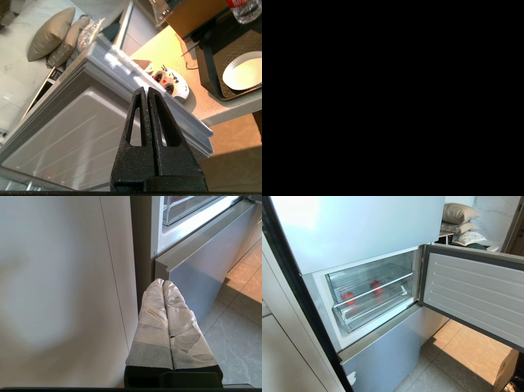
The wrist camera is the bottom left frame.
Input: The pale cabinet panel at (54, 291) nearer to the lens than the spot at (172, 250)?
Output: Yes.
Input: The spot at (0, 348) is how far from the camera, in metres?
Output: ~0.318 metres.
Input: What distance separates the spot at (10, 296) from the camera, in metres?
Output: ~0.284 metres.
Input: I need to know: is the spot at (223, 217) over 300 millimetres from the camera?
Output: Yes.
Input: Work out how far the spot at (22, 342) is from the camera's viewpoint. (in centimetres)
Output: ~34.3 centimetres.
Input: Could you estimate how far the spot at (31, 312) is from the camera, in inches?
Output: ~12.7 inches.
